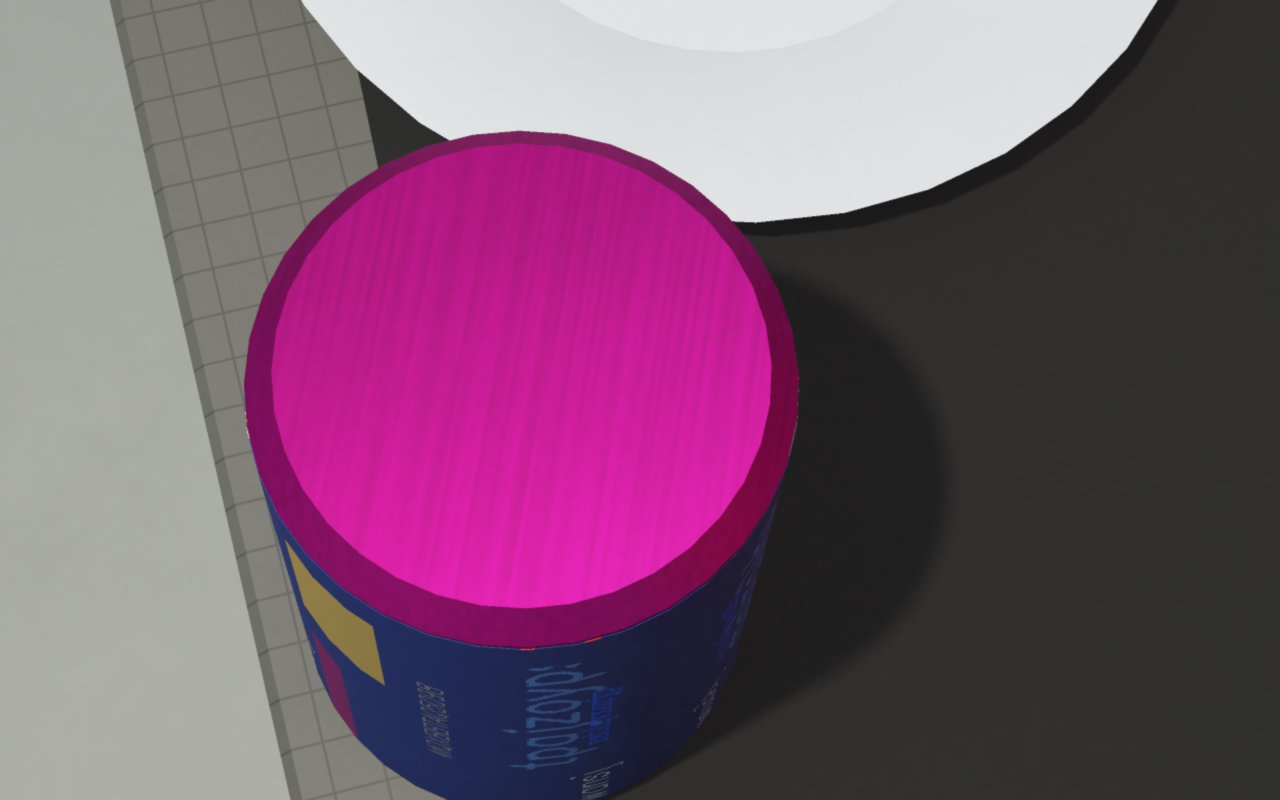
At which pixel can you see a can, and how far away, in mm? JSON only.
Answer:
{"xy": [522, 458], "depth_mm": 337}

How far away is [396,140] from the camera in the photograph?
1.558 feet

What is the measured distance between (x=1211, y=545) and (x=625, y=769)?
0.375 feet

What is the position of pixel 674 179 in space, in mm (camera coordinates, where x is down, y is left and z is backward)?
(-30, -5, -355)

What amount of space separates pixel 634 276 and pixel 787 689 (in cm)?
11.7

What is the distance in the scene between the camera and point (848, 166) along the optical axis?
462mm

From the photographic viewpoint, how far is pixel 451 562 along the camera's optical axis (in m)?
0.331

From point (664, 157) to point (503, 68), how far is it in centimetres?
3.4

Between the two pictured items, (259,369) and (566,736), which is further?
(566,736)

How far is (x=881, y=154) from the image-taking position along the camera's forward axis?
0.463 metres

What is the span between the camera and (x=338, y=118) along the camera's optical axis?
47.6 cm

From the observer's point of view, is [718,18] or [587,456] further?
[718,18]

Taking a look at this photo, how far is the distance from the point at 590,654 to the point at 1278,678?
0.515 ft

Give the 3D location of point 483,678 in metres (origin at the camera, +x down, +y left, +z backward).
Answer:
(0.037, 0.021, -0.347)

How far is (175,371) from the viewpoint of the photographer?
116.9 centimetres

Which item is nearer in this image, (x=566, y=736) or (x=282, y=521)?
(x=282, y=521)

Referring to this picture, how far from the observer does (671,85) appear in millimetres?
471

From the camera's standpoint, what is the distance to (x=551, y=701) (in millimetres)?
359
